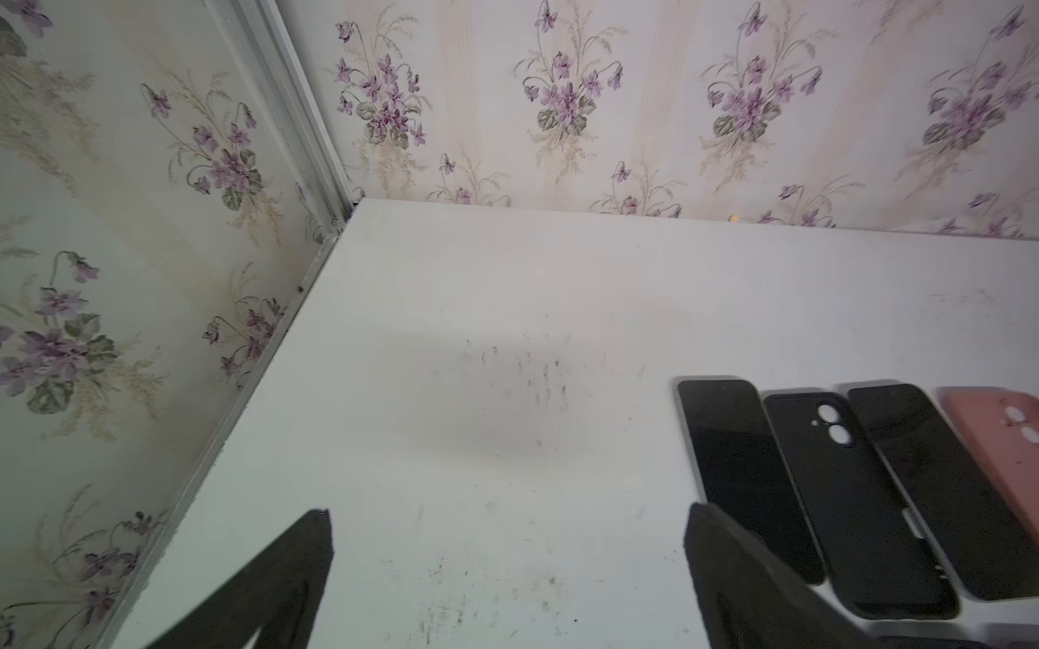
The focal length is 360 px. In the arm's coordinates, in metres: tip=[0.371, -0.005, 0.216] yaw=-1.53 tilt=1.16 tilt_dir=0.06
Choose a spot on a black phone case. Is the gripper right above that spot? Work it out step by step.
Black phone case: pixel (885, 573)
Spot straight below the gripper: (525, 598)
Offset right in the picture ≈ 0.250 m
Offset up in the picture ≈ 0.013 m
Picture right, in the arm's axes = (cos(yaw), sin(yaw)) = (cos(-1.53), sin(-1.53)) = (0.041, -0.999)
Picture up, in the arm's axes = (-sin(yaw), cos(yaw)) = (0.999, 0.041)
Move = offset right × picture right + offset up × picture up = 0.250 × (0.041, -0.999) + 0.013 × (0.999, 0.041) = (0.023, -0.249) m
Goal = tip + move = (0.371, -0.005) + (0.023, -0.249) = (0.394, -0.254) m
Distance to move = √(0.023² + (-0.249)²) = 0.250 m
Lined up (within 0.02 m)? 0.250 ≥ 0.02, so no
